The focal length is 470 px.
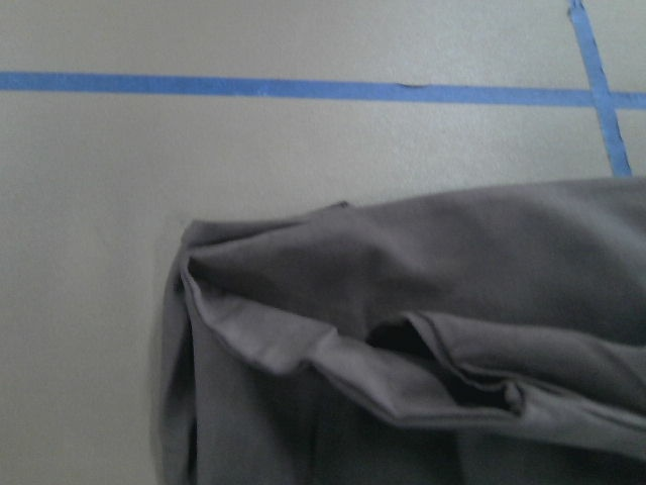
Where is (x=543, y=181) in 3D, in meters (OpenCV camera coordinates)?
(0.101, -0.029, 0.216)

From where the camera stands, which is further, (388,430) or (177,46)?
(177,46)

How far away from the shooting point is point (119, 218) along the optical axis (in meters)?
0.197

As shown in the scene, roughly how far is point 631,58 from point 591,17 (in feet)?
0.101

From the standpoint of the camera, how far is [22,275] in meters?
0.186

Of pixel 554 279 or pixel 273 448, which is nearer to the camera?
pixel 273 448

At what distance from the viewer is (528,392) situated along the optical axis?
0.165 meters

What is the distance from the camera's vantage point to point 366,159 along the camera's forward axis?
0.214 m

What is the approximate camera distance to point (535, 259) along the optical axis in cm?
19.5

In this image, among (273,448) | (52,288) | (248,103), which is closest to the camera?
(273,448)

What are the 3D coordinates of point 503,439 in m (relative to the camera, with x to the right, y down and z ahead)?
(0.066, 0.071, 0.172)

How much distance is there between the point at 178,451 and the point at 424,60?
207 mm

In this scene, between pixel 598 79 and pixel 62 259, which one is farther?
pixel 598 79

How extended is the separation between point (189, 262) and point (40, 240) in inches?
2.53

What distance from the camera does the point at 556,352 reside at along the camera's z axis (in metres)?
0.171

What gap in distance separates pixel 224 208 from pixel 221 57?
8.0 centimetres

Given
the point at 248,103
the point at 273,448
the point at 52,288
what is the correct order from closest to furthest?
the point at 273,448, the point at 52,288, the point at 248,103

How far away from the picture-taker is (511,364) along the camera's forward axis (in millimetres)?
171

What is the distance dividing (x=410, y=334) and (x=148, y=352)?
10.0 cm

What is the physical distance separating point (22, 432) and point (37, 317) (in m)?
0.042

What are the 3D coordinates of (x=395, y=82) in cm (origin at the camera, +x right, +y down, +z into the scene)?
(3.5, -8.0, 23.0)

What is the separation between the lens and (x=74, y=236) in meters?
0.193

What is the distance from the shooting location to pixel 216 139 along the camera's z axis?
0.212m
